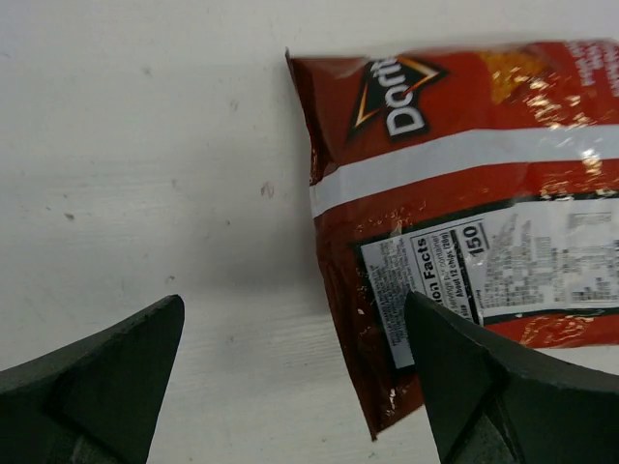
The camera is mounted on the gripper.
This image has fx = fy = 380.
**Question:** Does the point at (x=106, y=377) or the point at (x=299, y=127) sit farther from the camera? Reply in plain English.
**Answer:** The point at (x=299, y=127) is farther.

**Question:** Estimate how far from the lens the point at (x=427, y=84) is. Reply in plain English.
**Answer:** It's roughly 150 millimetres from the lens.

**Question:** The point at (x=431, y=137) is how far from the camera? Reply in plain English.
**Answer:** 144 millimetres.

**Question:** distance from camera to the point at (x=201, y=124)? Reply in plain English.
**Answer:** Roughly 180 millimetres from the viewpoint.

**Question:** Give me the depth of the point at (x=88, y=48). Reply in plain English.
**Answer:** I'd estimate 168 millimetres.

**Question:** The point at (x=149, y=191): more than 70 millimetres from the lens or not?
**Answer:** Yep.

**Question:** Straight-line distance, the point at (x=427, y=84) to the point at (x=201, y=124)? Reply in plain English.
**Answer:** Around 104 millimetres.

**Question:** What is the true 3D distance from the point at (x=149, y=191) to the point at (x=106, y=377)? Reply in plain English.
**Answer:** I get 110 millimetres.

